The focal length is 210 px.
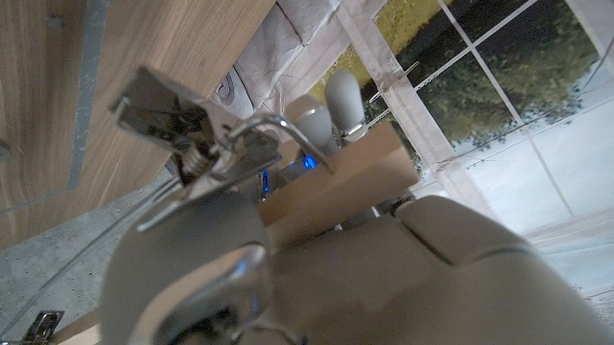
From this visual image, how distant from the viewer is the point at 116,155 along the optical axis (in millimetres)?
483

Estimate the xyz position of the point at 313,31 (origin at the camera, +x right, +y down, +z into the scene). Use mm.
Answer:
(20, -246, 389)

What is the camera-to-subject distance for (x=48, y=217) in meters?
0.516

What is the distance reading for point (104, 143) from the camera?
0.414m

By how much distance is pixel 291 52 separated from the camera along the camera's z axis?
1.383 feet

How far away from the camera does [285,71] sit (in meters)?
0.442

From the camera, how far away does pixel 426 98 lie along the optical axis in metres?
0.310

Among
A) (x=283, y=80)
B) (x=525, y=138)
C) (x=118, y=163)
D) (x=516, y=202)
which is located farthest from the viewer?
(x=118, y=163)

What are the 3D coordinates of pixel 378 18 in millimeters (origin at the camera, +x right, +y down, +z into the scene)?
(117, -225, 327)

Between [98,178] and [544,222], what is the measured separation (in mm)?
889

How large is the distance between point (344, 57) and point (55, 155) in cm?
51.4

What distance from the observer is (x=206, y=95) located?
1.693 feet

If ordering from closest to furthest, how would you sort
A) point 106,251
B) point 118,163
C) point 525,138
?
point 525,138 → point 118,163 → point 106,251

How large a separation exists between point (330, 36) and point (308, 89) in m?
0.092

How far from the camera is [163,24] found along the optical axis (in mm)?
285

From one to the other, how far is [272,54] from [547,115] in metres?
0.434

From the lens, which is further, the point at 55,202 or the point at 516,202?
the point at 55,202

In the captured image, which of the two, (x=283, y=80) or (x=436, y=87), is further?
(x=283, y=80)

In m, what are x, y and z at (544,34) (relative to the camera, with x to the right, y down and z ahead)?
(0.264, -0.143, 0.233)

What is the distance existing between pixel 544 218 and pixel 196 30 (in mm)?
598

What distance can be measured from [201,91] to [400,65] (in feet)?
1.355

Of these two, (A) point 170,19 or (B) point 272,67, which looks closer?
(A) point 170,19

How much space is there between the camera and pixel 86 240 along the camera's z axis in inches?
24.46
